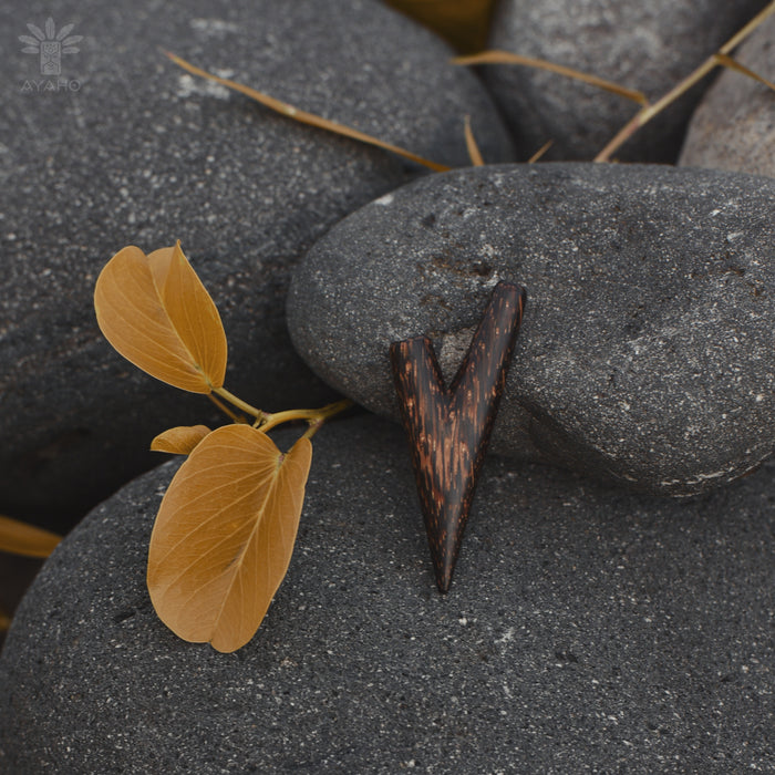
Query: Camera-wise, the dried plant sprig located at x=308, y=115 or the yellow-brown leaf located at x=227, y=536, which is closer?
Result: yellow-brown leaf
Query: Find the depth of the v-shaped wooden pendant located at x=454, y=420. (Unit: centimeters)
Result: 31.7
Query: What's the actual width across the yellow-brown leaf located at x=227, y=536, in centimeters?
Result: 3.8
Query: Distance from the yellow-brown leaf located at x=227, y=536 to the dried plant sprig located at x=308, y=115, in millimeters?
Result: 162
